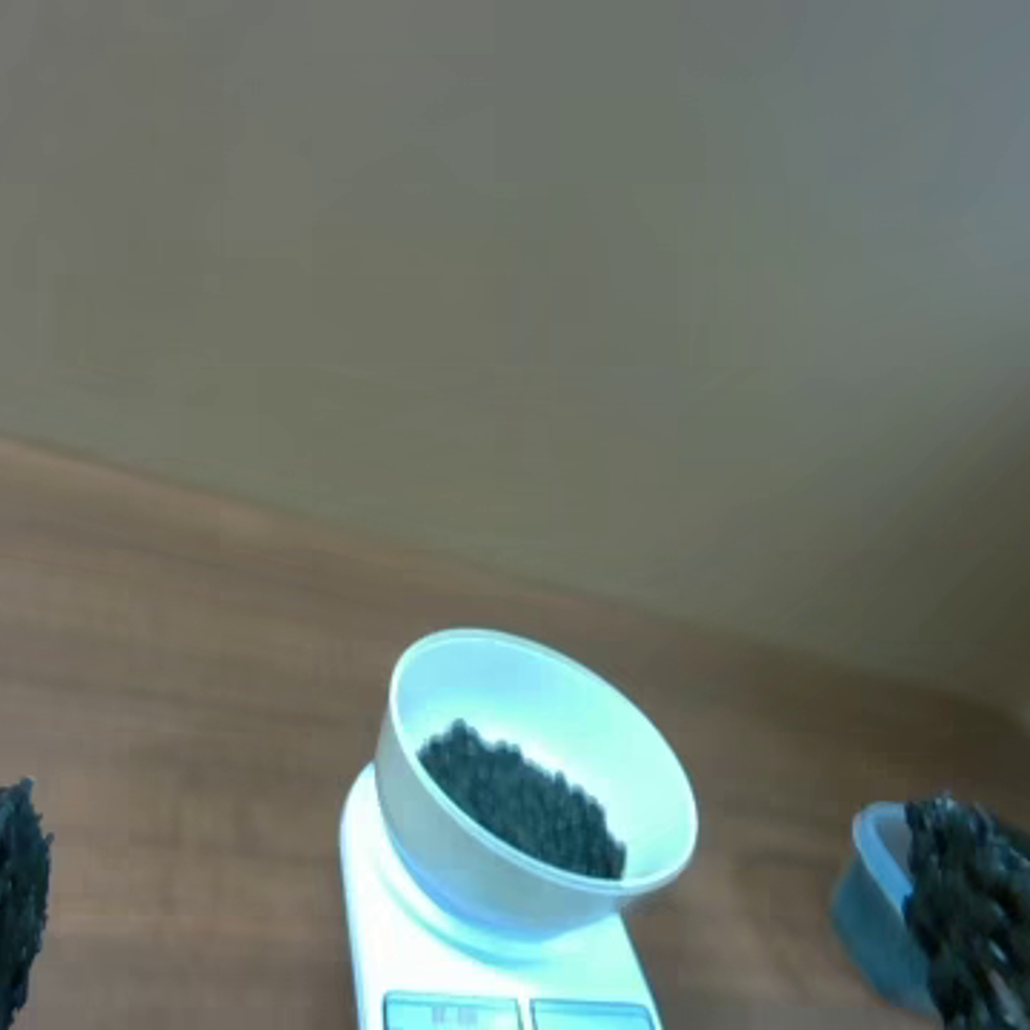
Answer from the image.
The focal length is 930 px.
Hey, how wide's the bowl at 484,676 in inches?
6.5 inches
Is the bowl at 484,676 nearer the camera than the scale at 447,974, or is it the reverse?
the scale
how far apart the bowl at 484,676 and the scale at 447,974
I need it in inches.
6.1 inches
